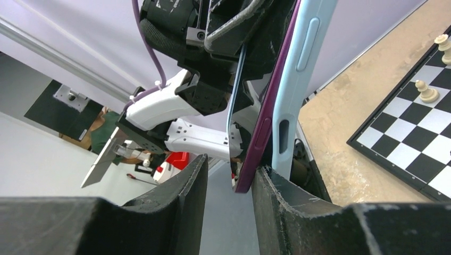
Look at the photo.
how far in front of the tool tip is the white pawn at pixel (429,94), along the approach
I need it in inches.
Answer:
8.4 inches
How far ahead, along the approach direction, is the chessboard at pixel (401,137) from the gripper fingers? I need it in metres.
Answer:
0.171 metres
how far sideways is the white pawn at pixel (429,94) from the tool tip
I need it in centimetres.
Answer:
32.6 centimetres to the right
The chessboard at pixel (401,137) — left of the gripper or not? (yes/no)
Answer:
no
